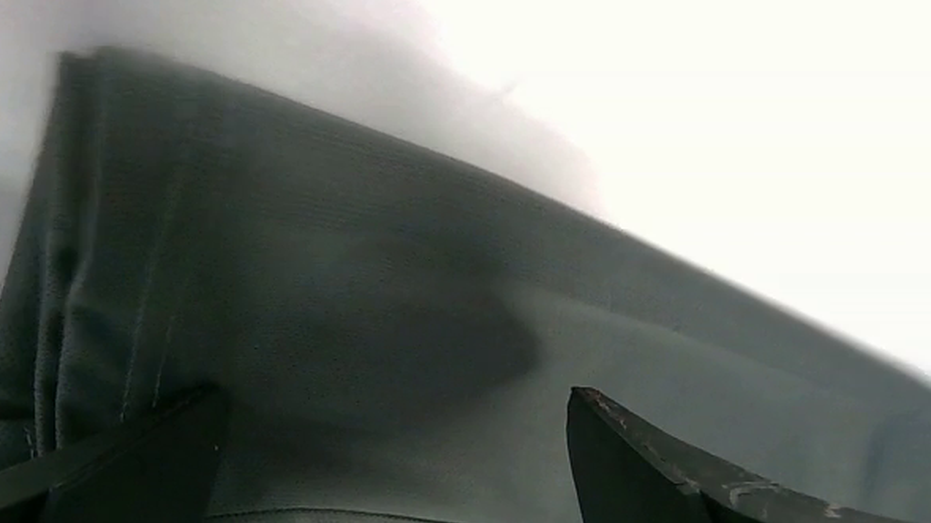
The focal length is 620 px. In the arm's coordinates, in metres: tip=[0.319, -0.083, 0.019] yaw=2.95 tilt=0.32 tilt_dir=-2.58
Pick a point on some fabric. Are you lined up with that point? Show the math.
Fabric: pixel (399, 312)
Spot straight below the gripper: (387, 389)
Error right in the picture ≈ 0.003 m
Error up in the picture ≈ 0.022 m
Picture right, in the arm's axes = (cos(yaw), sin(yaw)) = (cos(2.95), sin(2.95)) = (-0.982, 0.190)
Picture up, in the arm's axes = (-sin(yaw), cos(yaw)) = (-0.190, -0.982)
Move = error right * picture right + error up * picture up = 0.003 * (-0.982, 0.190) + 0.022 * (-0.190, -0.982) = (-0.007, -0.021) m
Goal = tip + move = (0.319, -0.083) + (-0.007, -0.021) = (0.312, -0.104) m
Distance to move = sqrt((-0.007)^2 + (-0.021)^2) = 0.022 m
Lined up (within 0.02 m)? 0.022 >= 0.02, so no
